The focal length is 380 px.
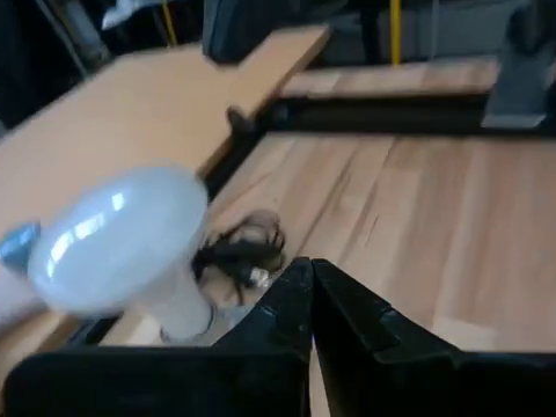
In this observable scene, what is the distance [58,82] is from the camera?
12.017 ft

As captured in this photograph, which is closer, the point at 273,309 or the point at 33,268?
the point at 273,309

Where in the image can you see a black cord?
[241,244]

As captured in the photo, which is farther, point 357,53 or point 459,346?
point 357,53

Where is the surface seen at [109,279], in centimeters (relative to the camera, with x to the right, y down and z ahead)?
(-7.5, 3.2, 16.5)

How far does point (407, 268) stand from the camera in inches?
12.43

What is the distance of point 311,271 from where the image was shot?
0.307 feet

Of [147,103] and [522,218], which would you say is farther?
[147,103]

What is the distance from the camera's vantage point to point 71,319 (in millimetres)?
394

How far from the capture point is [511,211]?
0.328 metres

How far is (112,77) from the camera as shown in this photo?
1.055 m

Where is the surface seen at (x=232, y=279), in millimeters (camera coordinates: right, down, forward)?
(-44, 68, 354)

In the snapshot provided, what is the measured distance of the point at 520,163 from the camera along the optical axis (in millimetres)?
366

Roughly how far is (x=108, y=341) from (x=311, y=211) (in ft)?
0.770

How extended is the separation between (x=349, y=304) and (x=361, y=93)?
19.89 inches

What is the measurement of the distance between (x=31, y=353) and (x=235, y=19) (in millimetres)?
397

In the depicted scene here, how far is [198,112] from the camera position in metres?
0.688

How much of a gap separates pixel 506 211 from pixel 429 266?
0.293 feet
